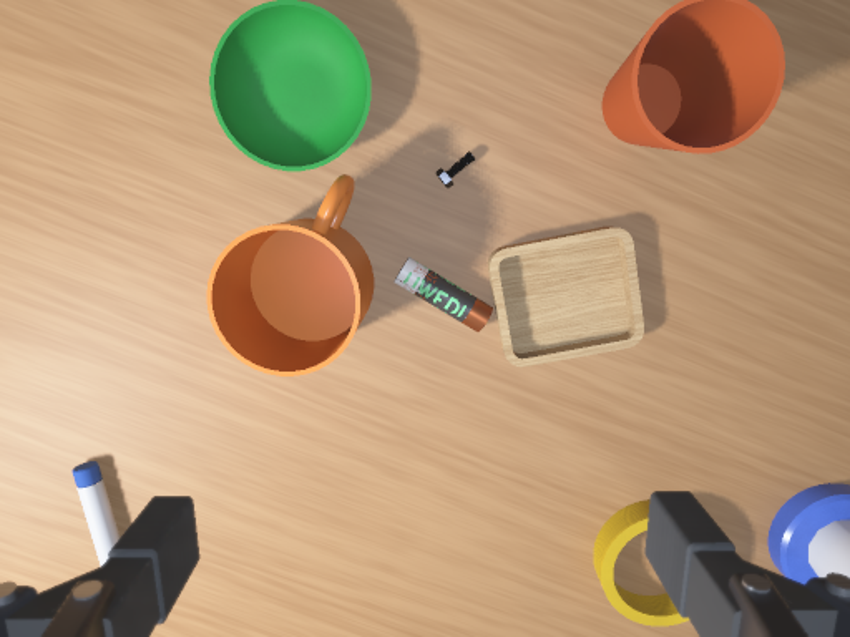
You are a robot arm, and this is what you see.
**Question:** How big is the sideways gap from the hand to the bolt, and which way?
A) left: 0.02 meters
B) right: 0.02 meters
**Answer:** B

**Question:** How should the TCP move vertically in its camera image, up or down, to point straight at the bolt?
A) down
B) up
**Answer:** B

**Question:** Up-down offset from the TCP line to the bowl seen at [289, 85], per the wrist camera?
A) down: 0.13 meters
B) up: 0.13 meters
**Answer:** B

